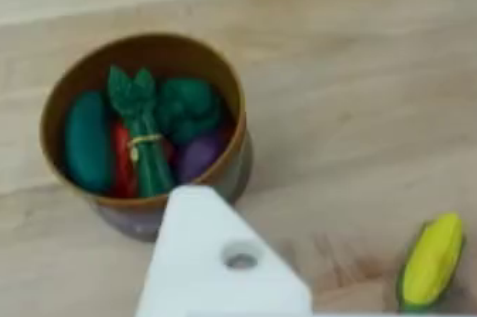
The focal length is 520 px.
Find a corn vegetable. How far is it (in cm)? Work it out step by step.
Position in the image: (430, 261)
Endpoints: (408, 254), (454, 270)
Size in the image = √((454 - 408)² + (270 - 254)²) = 49 px
Physical size ≈ 3.7 cm
Depth = focal length × physical size / size in the image = 520 × 3.7 / 49 = 39.3 cm
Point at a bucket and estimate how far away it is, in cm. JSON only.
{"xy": [145, 128], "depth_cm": 39.7}
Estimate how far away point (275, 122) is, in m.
0.50
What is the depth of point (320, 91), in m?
0.52
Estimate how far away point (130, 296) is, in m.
0.40
